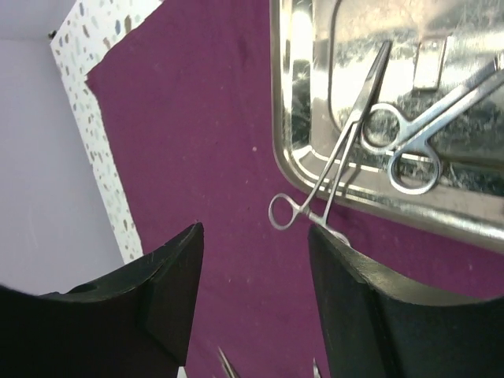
How far left/right must the TCP travel to sit in line with the shiny steel tray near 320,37? Use mm. Say it as you would aloud. -> thirty-eight millimetres right
Is the scissors near 361,108 leftward or rightward of the gripper? -> right
In the direction the fingers point, how far is the shiny steel tray ahead of the jaws? Use mm. Say it as you would aloud. -> one hundred seven millimetres
